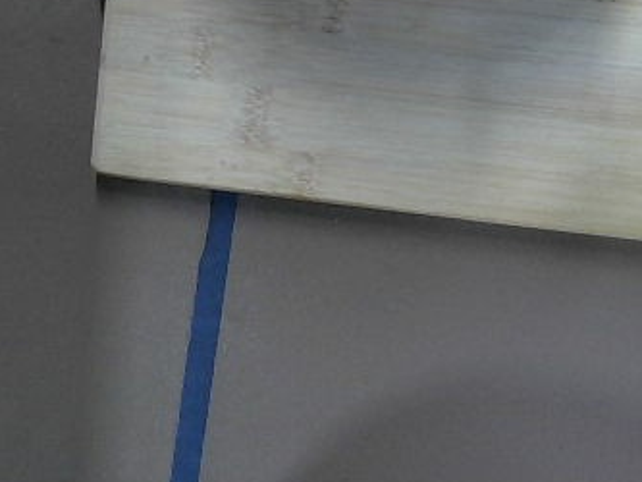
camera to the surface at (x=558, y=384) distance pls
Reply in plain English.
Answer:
That's 32.0 centimetres.
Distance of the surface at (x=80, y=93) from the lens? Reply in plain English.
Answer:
Depth: 28.8 centimetres.
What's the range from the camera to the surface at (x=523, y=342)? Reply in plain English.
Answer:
Somewhere near 31.6 centimetres.
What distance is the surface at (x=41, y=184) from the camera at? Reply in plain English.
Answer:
Somewhere near 29.3 centimetres.
